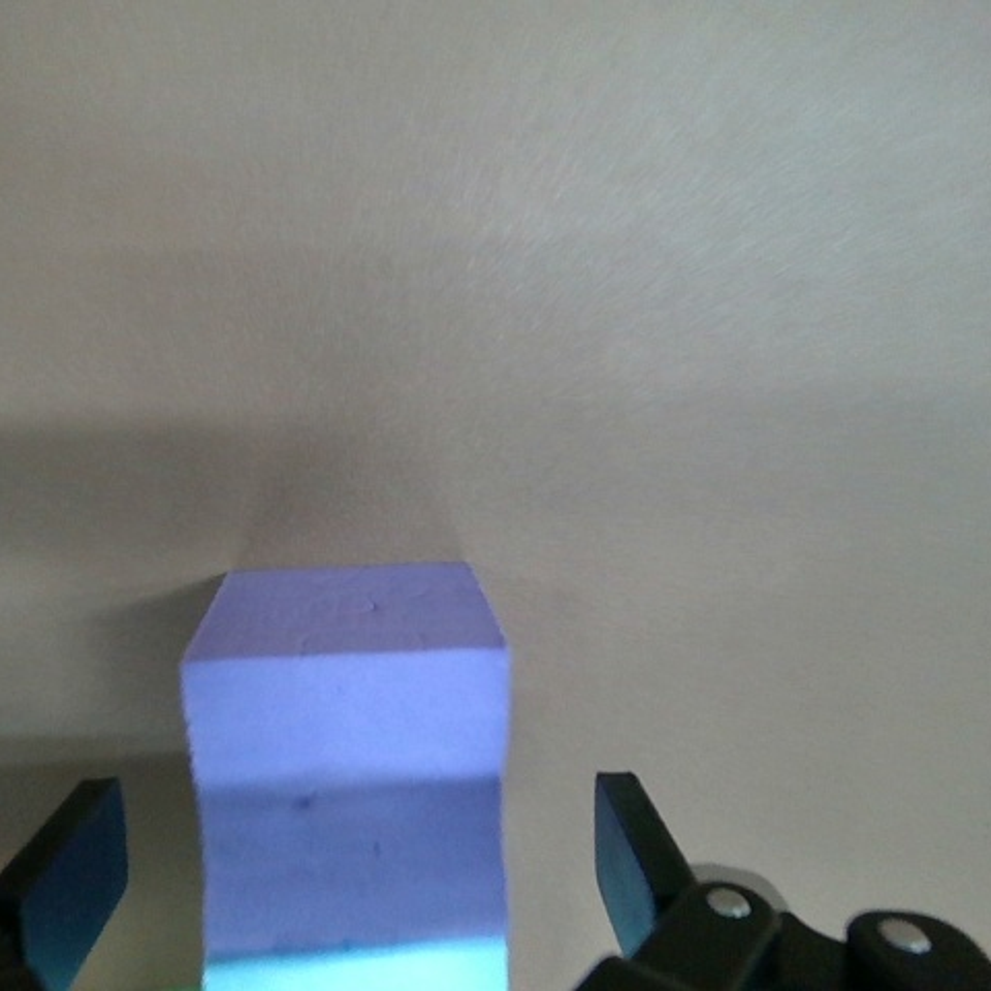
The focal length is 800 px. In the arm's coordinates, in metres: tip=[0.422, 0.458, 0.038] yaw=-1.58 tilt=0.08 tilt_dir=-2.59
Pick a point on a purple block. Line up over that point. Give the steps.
Purple block: at (349, 793)
Going straight down, the gripper lands at: (361, 789)
Error right in the picture ≈ -0.002 m
Error up in the picture ≈ 0.010 m
Picture right, in the arm's axes = (cos(yaw), sin(yaw)) = (cos(-1.58), sin(-1.58)) = (-0.009, -1.000)
Picture up, in the arm's axes = (-sin(yaw), cos(yaw)) = (1.000, -0.009)
Move = error right * picture right + error up * picture up = -0.002 * (-0.009, -1.000) + 0.010 * (1.000, -0.009) = (0.010, 0.002) m
Goal = tip + move = (0.422, 0.458) + (0.010, 0.002) = (0.432, 0.460) m
Length of the move = sqrt(0.010^2 + 0.002^2) = 0.010 m
Lined up before moving (within 0.02 m)? 0.010 < 0.02, so yes
